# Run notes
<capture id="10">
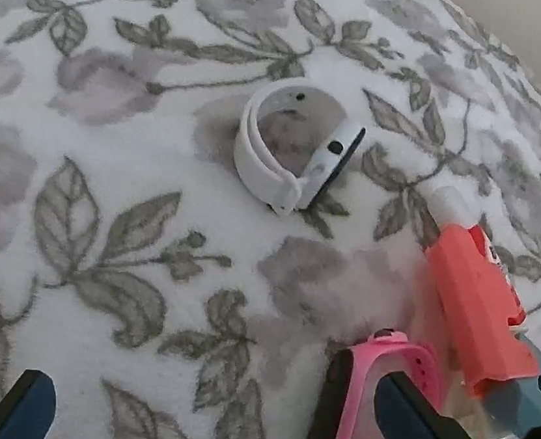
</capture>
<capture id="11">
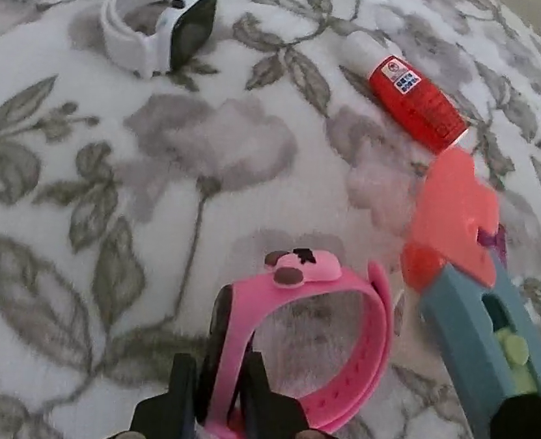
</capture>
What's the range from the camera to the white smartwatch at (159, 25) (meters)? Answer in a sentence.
In camera coordinates, the white smartwatch at (159, 25) has a depth of 0.14 meters.
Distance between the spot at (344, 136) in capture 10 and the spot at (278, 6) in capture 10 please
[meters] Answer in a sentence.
A straight line from the spot at (344, 136) in capture 10 to the spot at (278, 6) in capture 10 would be 0.13 meters long.
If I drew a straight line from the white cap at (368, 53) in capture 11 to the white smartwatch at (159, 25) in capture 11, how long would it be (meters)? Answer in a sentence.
The estimated distance from the white smartwatch at (159, 25) in capture 11 to the white cap at (368, 53) in capture 11 is 0.12 meters.
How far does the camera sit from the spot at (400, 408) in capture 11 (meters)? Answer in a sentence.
From the lens, the spot at (400, 408) in capture 11 is about 0.14 meters away.
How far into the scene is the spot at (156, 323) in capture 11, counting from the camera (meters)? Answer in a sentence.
The spot at (156, 323) in capture 11 sits 0.13 meters from the camera.
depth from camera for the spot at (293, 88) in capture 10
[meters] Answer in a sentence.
Looking through the camera, the spot at (293, 88) in capture 10 is about 0.17 meters away.
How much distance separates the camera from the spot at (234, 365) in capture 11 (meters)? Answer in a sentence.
Measured from the camera, the spot at (234, 365) in capture 11 is 0.09 meters away.
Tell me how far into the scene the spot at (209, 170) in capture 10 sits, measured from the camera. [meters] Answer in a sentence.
The range from the camera to the spot at (209, 170) in capture 10 is 0.16 meters.
